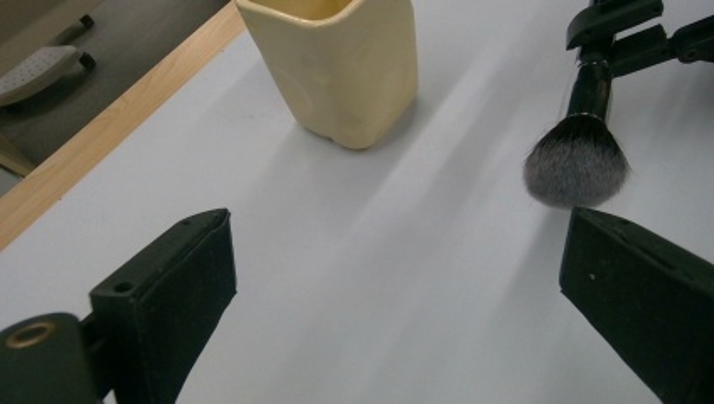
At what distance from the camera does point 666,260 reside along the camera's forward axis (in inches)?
2.65

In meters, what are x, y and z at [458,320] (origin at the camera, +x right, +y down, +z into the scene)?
(0.057, 0.066, 0.204)

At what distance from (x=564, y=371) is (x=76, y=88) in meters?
1.909

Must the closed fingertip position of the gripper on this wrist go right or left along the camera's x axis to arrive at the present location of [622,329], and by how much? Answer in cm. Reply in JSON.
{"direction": "right", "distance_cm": 4.7}

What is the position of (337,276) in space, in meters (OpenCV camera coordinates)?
(-0.013, 0.047, 0.231)

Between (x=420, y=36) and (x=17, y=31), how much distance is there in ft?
4.161

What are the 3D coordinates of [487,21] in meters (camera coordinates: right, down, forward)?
(0.113, -0.157, 0.316)

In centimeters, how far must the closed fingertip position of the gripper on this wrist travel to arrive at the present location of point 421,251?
12.0

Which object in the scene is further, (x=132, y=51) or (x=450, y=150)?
(x=132, y=51)

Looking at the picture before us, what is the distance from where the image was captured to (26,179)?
14.46 inches

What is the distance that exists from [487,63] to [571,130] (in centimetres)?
17.6

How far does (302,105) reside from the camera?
0.254 meters

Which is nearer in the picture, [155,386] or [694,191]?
[155,386]

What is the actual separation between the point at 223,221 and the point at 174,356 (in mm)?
31

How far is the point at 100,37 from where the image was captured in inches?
65.15

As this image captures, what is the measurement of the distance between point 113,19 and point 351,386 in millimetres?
2138

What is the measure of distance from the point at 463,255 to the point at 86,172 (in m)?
0.358

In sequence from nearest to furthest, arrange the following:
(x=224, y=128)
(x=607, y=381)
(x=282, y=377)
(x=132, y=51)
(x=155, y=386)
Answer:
1. (x=155, y=386)
2. (x=607, y=381)
3. (x=282, y=377)
4. (x=224, y=128)
5. (x=132, y=51)

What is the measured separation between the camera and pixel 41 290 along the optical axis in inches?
10.69

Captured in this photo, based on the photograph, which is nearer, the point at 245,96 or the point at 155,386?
the point at 155,386

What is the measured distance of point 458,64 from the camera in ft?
0.975

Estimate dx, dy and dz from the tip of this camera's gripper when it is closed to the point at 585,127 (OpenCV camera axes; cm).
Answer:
(7.7, -3.6, 2.4)

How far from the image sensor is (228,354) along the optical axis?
0.220m

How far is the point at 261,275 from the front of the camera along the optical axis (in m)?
0.241

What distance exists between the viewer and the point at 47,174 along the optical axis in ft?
1.193

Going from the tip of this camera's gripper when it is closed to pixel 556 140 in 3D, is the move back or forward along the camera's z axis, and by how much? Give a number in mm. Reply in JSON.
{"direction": "forward", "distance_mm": 28}

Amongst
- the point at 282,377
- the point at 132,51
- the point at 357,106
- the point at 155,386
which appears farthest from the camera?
the point at 132,51
